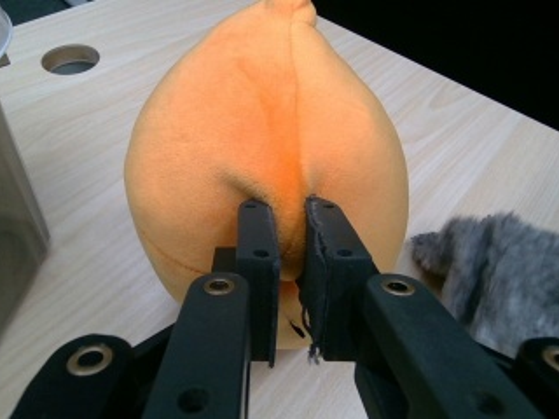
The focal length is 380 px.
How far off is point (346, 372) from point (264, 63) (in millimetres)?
157

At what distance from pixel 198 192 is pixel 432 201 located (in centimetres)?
22.1

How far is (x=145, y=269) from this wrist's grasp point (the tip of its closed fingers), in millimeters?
129

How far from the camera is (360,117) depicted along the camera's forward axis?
0.369ft

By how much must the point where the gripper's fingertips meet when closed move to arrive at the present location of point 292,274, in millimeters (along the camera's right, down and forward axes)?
(2, 10, -12)

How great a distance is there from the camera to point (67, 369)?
0.176ft

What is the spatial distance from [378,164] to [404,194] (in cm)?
2.2

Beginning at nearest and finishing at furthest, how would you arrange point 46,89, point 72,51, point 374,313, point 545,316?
point 374,313 < point 545,316 < point 46,89 < point 72,51

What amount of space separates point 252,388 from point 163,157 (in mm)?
132

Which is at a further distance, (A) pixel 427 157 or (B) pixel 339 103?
(A) pixel 427 157

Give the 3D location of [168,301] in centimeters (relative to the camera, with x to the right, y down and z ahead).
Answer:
(-6.1, 5.0, 20.4)

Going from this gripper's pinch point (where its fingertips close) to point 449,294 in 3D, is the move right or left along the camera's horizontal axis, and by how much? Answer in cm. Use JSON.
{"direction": "right", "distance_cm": 8.7}

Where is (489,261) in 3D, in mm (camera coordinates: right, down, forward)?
(110, 27, 205)

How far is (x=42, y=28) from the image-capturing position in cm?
35.0

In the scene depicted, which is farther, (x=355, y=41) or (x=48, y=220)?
(x=355, y=41)

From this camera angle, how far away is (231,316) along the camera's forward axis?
6.3cm

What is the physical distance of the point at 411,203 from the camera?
0.273 metres

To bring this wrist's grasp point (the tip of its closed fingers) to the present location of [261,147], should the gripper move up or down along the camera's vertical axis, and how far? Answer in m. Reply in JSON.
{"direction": "up", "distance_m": 0.024}

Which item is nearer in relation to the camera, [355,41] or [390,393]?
[390,393]

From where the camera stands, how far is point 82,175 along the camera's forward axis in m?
0.248

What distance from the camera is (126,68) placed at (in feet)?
1.070

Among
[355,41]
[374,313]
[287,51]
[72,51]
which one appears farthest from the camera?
[355,41]

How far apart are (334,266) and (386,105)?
0.963 feet

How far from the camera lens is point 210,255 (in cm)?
10.7

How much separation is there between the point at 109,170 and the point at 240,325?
0.227m

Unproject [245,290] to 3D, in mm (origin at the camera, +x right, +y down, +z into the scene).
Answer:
(-6, 15, 70)

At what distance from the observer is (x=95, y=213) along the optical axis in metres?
0.230
